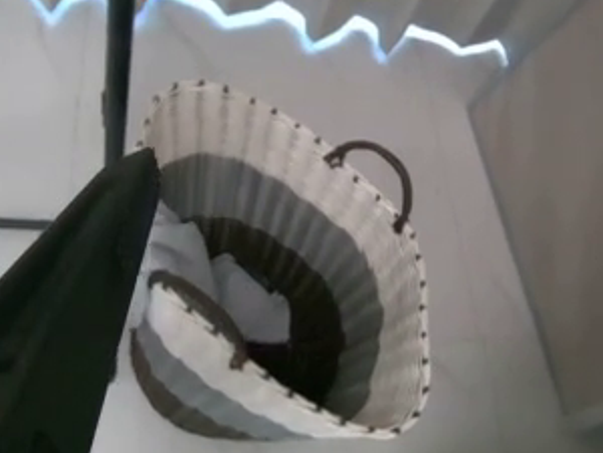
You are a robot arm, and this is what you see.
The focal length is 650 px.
<question>Find the depth of point (579,248). Report lengths in feet.</question>
<answer>Maybe 4.3 ft.</answer>
<question>How far is point (555,198) from where the picture was taken, in feet?</question>
<answer>Around 4.5 ft.</answer>
<question>Point (535,292) — depth, in feet?</question>
<answer>The camera is 4.6 ft from point (535,292).</answer>
<question>How far would I have to move to get from point (557,286) to point (587,39) in a straight line, in feet?</question>
<answer>Looks like 1.7 ft.</answer>
<question>Give me the depth of point (517,109). Report lengths in feet.</question>
<answer>Estimated at 4.9 ft.</answer>
